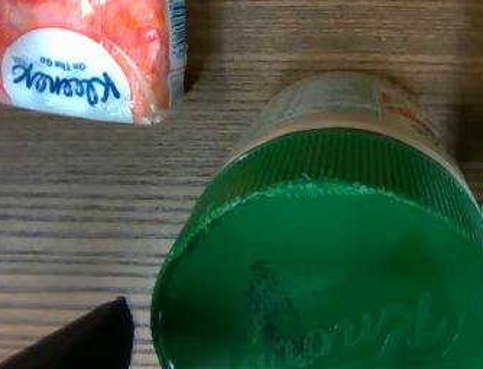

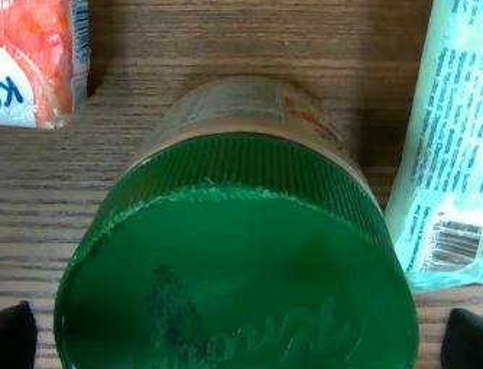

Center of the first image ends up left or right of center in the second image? Left.
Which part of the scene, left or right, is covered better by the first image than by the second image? Left.
